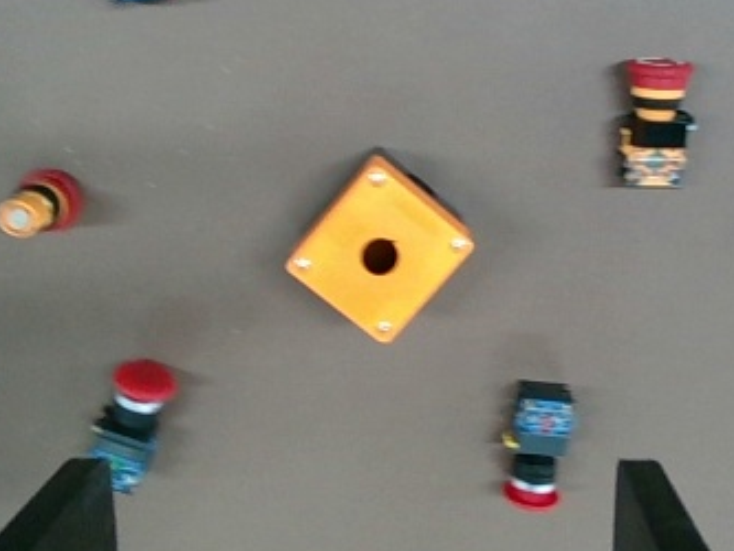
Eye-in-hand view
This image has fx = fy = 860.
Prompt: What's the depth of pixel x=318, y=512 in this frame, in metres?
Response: 0.600 metres.

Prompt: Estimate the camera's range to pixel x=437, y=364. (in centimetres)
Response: 56.2 centimetres.

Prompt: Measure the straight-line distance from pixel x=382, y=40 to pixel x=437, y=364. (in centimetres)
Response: 21.0 centimetres.

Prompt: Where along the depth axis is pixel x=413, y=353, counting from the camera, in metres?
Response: 0.560 metres.

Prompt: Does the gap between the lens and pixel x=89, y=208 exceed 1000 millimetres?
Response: No.

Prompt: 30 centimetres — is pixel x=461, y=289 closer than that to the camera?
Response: No.

